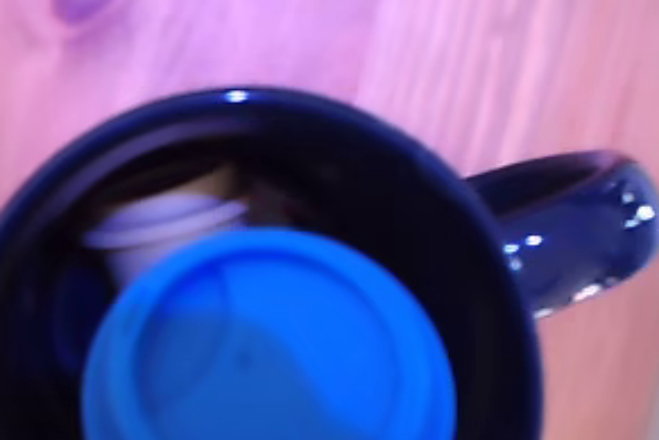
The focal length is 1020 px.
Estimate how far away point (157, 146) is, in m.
0.147
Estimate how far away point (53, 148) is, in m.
0.228
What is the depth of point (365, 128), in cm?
13.8
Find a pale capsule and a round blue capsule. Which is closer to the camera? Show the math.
Pale capsule: pixel (168, 214), depth ≈ 18.6 cm
Round blue capsule: pixel (270, 400), depth ≈ 9.7 cm
Comparison: 9.7 < 18.6
Answer: round blue capsule
